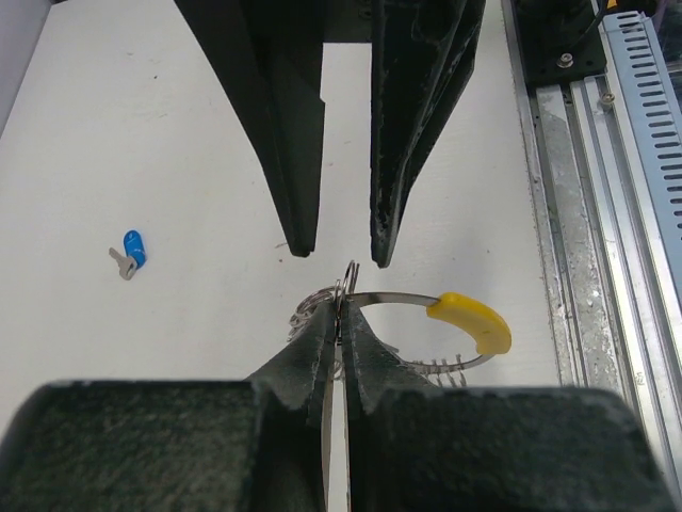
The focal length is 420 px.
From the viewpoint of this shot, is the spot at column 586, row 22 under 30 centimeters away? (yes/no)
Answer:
No.
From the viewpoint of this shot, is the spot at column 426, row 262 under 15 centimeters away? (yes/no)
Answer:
No.
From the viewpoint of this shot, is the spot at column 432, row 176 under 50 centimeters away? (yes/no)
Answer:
Yes.
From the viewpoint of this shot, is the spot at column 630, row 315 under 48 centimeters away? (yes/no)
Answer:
Yes.
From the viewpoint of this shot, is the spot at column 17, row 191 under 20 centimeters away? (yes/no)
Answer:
No.
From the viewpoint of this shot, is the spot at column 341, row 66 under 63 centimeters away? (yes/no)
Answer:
Yes.
